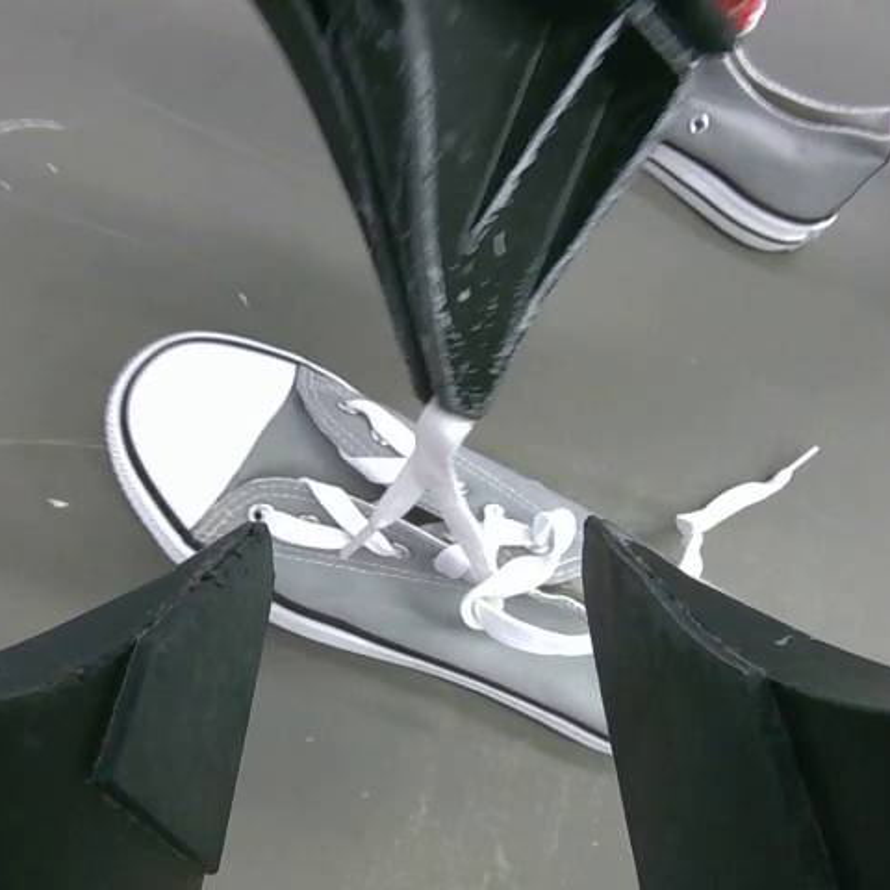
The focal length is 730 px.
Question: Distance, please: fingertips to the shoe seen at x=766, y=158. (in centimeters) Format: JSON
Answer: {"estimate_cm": 29.3}

